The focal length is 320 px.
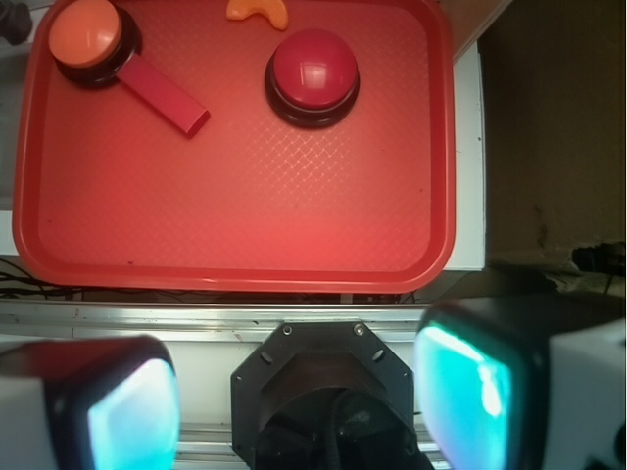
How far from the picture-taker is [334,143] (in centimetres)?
30.6

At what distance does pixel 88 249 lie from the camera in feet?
0.969

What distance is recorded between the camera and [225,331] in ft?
0.968

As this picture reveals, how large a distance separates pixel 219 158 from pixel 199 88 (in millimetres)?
70

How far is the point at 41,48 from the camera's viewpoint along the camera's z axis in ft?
0.917

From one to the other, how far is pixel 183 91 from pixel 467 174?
0.287 meters

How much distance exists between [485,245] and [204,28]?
0.352 m

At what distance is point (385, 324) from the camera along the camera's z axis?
29.9cm

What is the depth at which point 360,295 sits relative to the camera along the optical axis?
1.025ft

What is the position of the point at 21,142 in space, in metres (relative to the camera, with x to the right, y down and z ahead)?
(-0.259, -0.091, 0.279)

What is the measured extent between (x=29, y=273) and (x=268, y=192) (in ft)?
0.788

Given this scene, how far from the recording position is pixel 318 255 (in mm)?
305

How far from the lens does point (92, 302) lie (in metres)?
0.295

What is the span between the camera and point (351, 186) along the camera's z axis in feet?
1.007

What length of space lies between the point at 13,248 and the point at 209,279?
0.201 metres

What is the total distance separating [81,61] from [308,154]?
0.217 metres

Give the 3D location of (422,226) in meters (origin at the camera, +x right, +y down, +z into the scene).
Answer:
(0.121, -0.013, 0.311)

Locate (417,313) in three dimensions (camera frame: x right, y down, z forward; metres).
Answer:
(0.112, 0.069, 0.299)
